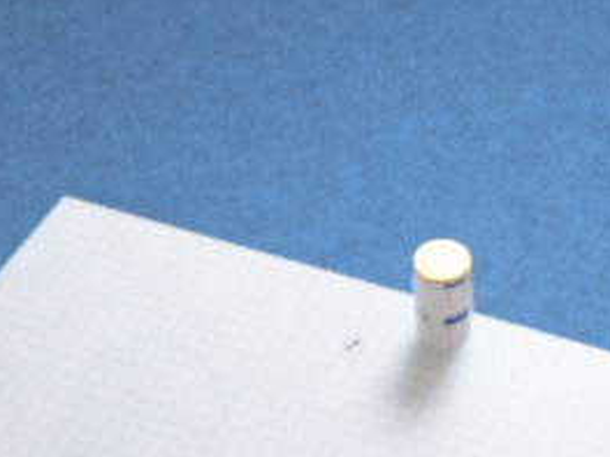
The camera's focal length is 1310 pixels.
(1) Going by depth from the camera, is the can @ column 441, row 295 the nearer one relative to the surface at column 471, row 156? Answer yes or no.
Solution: Yes
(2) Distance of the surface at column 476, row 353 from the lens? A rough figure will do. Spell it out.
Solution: Five feet
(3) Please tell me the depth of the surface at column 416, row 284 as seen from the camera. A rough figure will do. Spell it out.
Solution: Five feet
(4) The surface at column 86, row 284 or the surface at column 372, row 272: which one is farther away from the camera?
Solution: The surface at column 372, row 272
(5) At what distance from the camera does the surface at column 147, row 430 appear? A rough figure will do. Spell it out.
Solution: Five feet
